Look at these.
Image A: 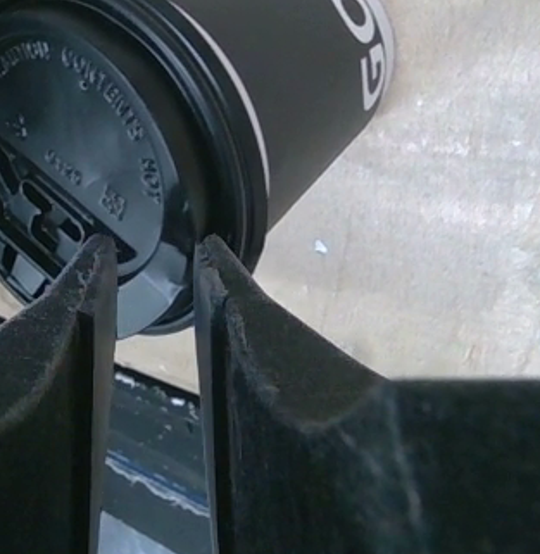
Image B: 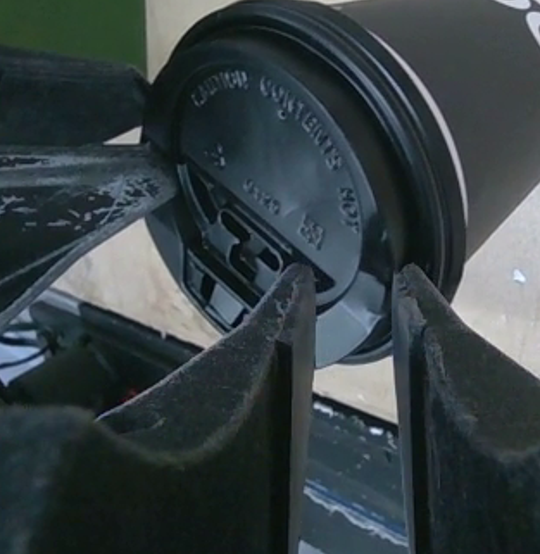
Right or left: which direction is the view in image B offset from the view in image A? Left
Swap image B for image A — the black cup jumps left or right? Left
